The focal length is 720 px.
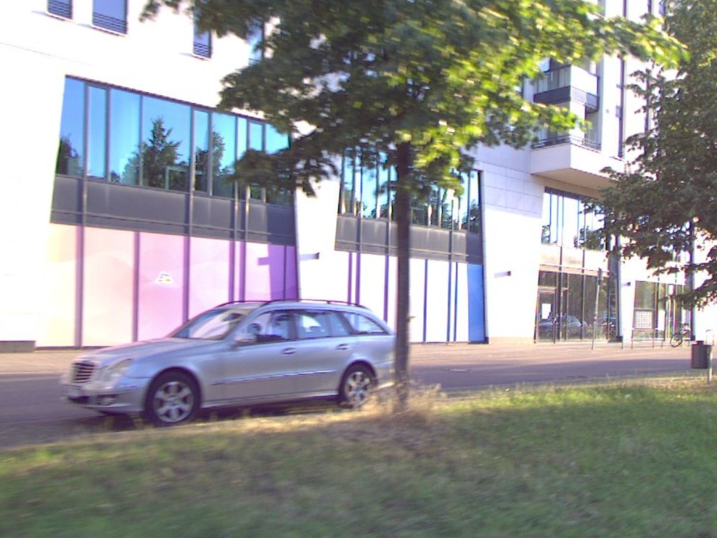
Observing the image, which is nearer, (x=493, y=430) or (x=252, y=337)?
(x=493, y=430)

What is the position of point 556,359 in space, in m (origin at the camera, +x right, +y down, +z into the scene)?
(6.07, 2.67, 22.12)

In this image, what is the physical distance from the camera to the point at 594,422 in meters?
8.50

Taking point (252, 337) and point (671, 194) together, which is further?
point (671, 194)

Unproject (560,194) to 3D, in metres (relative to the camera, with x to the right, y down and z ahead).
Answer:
(9.30, -3.27, 33.81)

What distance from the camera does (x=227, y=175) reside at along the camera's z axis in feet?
22.5

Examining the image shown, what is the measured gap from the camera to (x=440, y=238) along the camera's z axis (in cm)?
2822

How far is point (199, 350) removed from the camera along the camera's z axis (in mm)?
8297

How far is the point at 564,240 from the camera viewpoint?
111ft

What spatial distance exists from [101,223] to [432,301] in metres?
13.2

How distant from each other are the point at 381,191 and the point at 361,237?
61.9ft

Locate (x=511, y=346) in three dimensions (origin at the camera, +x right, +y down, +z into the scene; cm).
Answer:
(576, 282, 2724)

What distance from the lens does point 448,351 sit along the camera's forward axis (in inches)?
899

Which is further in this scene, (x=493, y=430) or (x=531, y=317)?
(x=531, y=317)

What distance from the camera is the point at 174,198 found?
810 inches

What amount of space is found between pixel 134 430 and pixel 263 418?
142 cm

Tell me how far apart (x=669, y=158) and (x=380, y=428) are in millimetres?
9649

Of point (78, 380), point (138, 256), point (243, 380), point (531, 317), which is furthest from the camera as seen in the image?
point (531, 317)

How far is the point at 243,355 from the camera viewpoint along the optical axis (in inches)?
341

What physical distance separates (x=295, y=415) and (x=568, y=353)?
716 inches

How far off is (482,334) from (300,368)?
844 inches

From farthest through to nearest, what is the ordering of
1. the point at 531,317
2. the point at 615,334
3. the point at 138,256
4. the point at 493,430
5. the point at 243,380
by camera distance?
1. the point at 615,334
2. the point at 531,317
3. the point at 138,256
4. the point at 243,380
5. the point at 493,430

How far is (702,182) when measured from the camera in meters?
13.8
